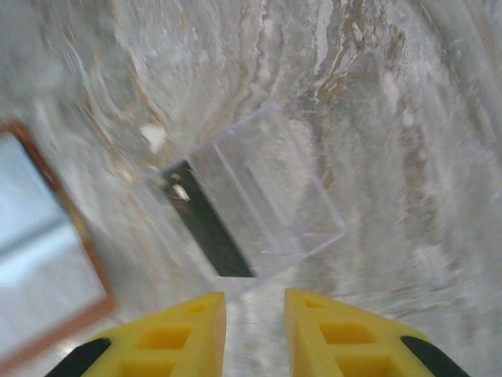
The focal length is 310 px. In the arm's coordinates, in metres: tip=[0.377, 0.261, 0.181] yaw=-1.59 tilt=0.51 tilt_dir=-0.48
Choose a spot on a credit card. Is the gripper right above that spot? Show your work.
Credit card: pixel (259, 205)
Going straight down, the gripper lands at: (209, 240)
Offset right in the image ≈ 0.046 m
Offset up in the image ≈ 0.023 m
Image right, in the arm's axes = (cos(yaw), sin(yaw)) = (cos(-1.59), sin(-1.59)) = (-0.019, -1.000)
Image up, in the arm's axes = (-sin(yaw), cos(yaw)) = (1.000, -0.019)
Move = offset right · image right + offset up · image up = 0.046 · (-0.019, -1.000) + 0.023 · (1.000, -0.019) = (0.022, -0.046) m
Target = tip + move = (0.377, 0.261) + (0.022, -0.046) = (0.399, 0.215) m
Length of the move = √(0.022² + (-0.046)²) = 0.051 m
Lined up (within 0.02 m)? 0.051 ≥ 0.02, so no
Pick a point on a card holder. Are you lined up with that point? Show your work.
Card holder: pixel (38, 259)
Going straight down, the gripper lands at: (209, 240)
Offset right in the image ≈ -0.118 m
Offset up in the image ≈ -0.010 m
Image right, in the arm's axes = (cos(yaw), sin(yaw)) = (cos(-1.59), sin(-1.59)) = (-0.019, -1.000)
Image up, in the arm's axes = (-sin(yaw), cos(yaw)) = (1.000, -0.019)
Move = offset right · image right + offset up · image up = -0.118 · (-0.019, -1.000) + (-0.010) · (1.000, -0.019) = (-0.008, 0.118) m
Target = tip + move = (0.377, 0.261) + (-0.008, 0.118) = (0.369, 0.379) m
Length of the move = √((-0.008)² + 0.118²) = 0.118 m
Lined up (within 0.02 m)? 0.118 ≥ 0.02, so no
